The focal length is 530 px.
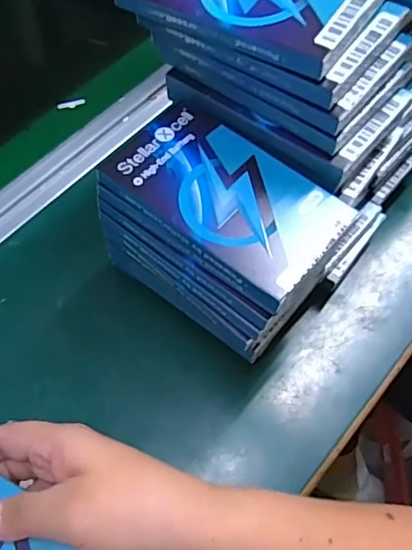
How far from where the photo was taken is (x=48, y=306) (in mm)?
401

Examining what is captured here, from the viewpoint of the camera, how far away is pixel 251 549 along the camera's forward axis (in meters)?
0.244

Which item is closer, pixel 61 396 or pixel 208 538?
pixel 208 538

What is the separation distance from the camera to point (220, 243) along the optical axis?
0.969 ft

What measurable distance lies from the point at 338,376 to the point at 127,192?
0.196m

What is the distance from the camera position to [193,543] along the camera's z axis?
236mm

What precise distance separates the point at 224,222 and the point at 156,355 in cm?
12.6

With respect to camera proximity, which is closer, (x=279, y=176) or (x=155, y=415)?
(x=279, y=176)

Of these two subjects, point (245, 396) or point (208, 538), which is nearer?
point (208, 538)

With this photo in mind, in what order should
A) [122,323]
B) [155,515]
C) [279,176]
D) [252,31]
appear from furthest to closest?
1. [122,323]
2. [279,176]
3. [252,31]
4. [155,515]

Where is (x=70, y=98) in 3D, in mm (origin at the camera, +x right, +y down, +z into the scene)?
(-130, -167, 514)

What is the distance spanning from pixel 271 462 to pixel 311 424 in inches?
1.50

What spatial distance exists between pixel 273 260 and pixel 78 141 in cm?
28.4

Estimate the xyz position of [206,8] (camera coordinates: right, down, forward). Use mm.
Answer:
(-1, -142, 299)

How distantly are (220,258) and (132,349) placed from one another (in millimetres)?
125

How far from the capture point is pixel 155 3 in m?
0.312

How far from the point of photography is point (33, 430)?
26.1 centimetres

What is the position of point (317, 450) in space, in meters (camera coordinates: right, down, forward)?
(0.073, 0.116, 0.353)

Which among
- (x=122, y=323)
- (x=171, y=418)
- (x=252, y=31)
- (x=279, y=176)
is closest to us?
(x=252, y=31)

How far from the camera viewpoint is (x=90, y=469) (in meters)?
0.239

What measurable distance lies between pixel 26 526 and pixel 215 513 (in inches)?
3.53

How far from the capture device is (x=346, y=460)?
0.974 m

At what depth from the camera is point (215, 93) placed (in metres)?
0.346
